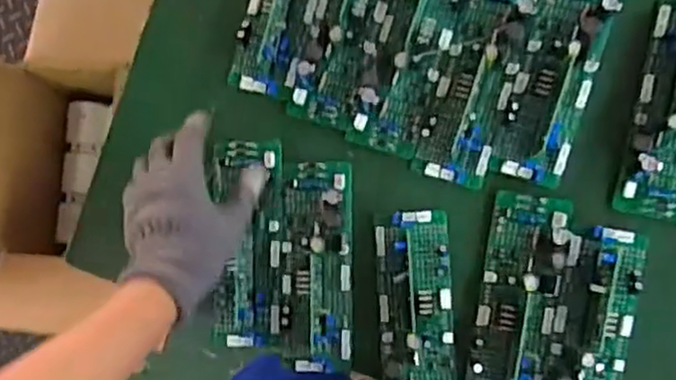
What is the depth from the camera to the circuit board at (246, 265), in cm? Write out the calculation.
Opposite edges: (247, 141), (247, 348)
Physical size across the line of sight ~ 17.7 cm
Size in the image = 348 - 141 = 207 px
Focal length ~ 690 px
Depth = focal length * physical size / size in the image = 690 * 17.7 / 207 = 59.0 cm
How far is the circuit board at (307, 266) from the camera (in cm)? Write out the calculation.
Opposite edges: (312, 161), (311, 370)
Physical size across the line of sight ~ 17.6 cm
Size in the image = sqrt((312 - 311)**2 + (370 - 161)**2) = 209 px
Depth = focal length * physical size / size in the image = 690 * 17.6 / 209 = 58.1 cm
